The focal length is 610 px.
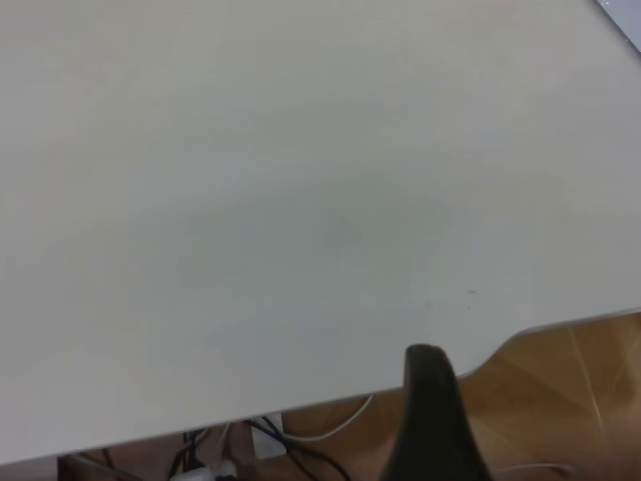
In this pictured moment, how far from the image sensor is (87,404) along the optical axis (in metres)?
0.448

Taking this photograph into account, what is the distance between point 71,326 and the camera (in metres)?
0.467

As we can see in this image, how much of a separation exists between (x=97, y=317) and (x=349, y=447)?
0.765 metres

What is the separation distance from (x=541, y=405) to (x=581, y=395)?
7.6 cm

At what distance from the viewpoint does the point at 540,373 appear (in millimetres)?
1157

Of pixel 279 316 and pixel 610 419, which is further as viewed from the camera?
pixel 610 419

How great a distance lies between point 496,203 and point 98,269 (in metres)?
0.312

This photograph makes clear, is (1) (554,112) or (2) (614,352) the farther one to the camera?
(2) (614,352)

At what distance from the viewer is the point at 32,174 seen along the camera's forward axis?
51.0cm

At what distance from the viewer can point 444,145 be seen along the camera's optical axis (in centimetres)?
49.2

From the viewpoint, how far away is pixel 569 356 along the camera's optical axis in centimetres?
116.1

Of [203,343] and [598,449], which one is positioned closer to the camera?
[203,343]

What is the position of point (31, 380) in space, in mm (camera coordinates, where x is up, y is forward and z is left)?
(-98, 456, 218)

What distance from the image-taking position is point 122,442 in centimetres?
44.0

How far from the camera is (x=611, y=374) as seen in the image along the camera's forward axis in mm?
1150

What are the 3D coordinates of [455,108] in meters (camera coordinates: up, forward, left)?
(0.113, 0.501, -0.104)

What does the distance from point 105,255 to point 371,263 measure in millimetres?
208

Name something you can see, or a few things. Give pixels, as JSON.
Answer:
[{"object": "bag", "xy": [626, 11]}]
